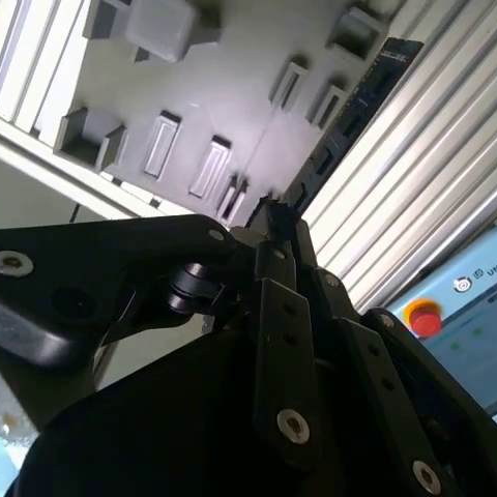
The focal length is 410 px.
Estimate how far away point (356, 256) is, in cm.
41.8
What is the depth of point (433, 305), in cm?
40.3
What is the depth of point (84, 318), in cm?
6.9
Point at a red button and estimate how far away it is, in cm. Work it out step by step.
Pixel: (426, 323)
Endpoints: (420, 307), (430, 336)
Span in pixels = sqrt((430 - 420)^2 + (336 - 307)^2) = 31 px
True span ≈ 2.9 cm
Distance from the camera = focal length * true span / span in pixels = 410 * 2.9 / 31 = 38.4 cm
